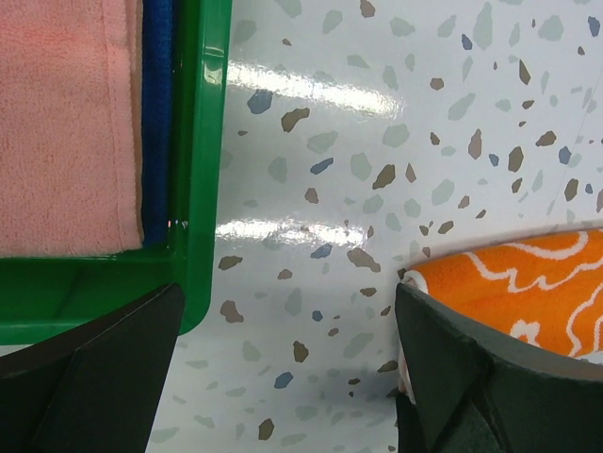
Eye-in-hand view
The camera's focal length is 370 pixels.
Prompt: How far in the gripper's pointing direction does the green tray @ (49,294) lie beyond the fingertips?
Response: 0.9cm

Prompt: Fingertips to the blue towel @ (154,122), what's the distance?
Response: 9.7cm

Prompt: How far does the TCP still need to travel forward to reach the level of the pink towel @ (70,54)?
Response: 5.3cm

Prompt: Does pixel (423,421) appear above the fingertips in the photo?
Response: no

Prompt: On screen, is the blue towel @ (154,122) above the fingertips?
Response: yes

